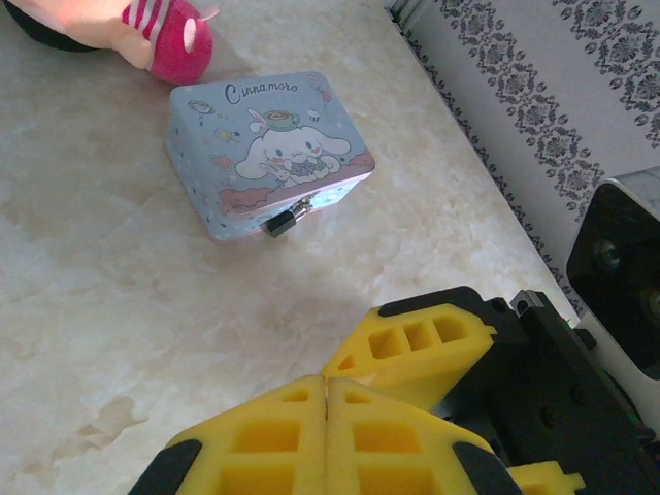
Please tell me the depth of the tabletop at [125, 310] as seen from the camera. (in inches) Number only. 13.2
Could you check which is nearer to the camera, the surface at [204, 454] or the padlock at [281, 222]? surface at [204, 454]
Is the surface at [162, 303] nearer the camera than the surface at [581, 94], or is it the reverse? surface at [162, 303]
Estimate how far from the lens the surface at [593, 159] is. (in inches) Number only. 22.9
